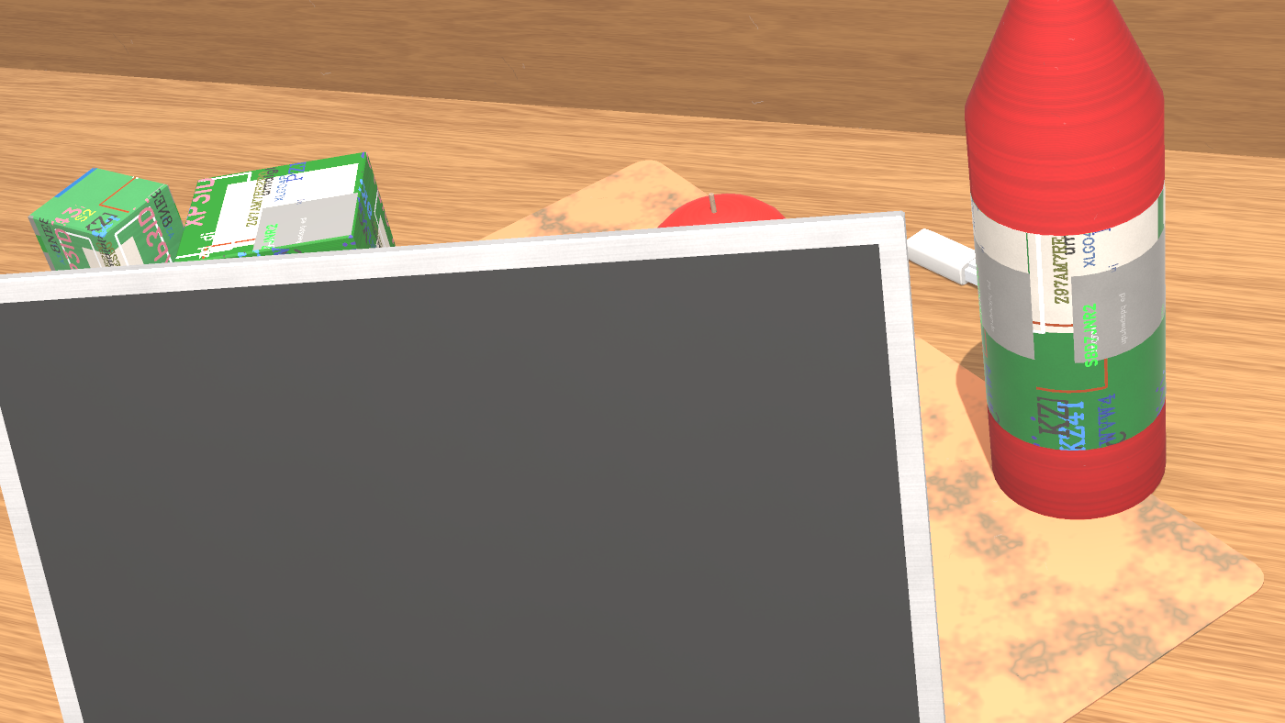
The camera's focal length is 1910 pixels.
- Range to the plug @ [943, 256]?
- 97.3 centimetres
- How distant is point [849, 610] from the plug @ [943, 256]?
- 32.1 centimetres
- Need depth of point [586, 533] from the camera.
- 70.4 centimetres
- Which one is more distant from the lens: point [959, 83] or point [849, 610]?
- Point [959, 83]
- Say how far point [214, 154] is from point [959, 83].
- 52.2 centimetres
